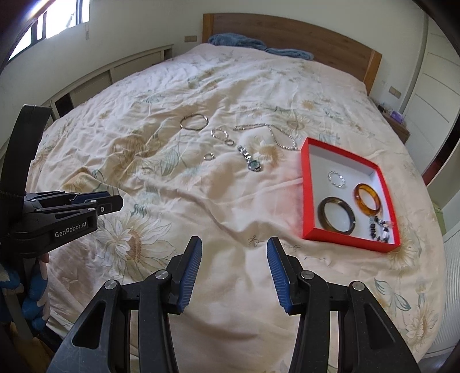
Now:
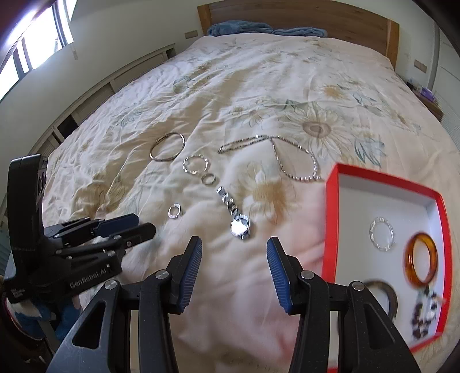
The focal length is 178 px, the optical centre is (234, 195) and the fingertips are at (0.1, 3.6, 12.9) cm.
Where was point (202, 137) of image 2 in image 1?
[221, 119]
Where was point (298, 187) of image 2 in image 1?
[284, 151]
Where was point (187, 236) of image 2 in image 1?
[221, 167]
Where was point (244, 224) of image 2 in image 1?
[256, 164]
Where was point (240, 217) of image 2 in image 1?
[253, 160]
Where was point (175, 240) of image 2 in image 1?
[214, 168]
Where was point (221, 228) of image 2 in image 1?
[242, 166]
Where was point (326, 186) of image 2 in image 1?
[301, 152]
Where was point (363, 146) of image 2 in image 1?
[324, 137]
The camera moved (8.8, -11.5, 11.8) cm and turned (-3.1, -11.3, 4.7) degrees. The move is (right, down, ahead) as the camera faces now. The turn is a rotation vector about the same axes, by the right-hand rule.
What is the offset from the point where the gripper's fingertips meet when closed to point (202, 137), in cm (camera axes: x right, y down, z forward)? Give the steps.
Match in image 1: (221, 119)
Lens distortion: small
With the camera's turn undone = (221, 119) rotated by (3.1, 11.3, -4.7) degrees = (250, 107)
Shift in x = 250 - 202 = 48 px
Pixels from centre = 250 - 234 = 16 px
Depth = (focal length × move right - pixels from centre × move ahead) / shift = (178 × 8.8 - 16 × 11.8) / 48 = (1566.4 - 188.8) / 48 = 1377.6 / 48 = 28.7 cm
Right of the camera ≈ -5.5 cm
Down from the camera ≈ -10.0 cm
From the fingertips = (right, down, depth) - fingertips = (-5.5, -10.0, 28.7) - (0.1, 3.6, 12.9) = (-5.6, -13.6, 15.8) cm
Would closing now pinch that exact spot? no
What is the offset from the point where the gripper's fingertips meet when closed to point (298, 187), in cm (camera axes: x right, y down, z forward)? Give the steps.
Match in image 1: (284, 151)
Lens distortion: too large to triangulate
Depth by eye ≈ 21.2 cm
Right of the camera ≈ 8.0 cm
Down from the camera ≈ -1.0 cm
From the fingertips = (right, down, depth) - fingertips = (8.0, -1.0, 21.2) - (0.1, 3.6, 12.9) = (7.9, -4.6, 8.3) cm
Would closing now pinch that exact spot? no
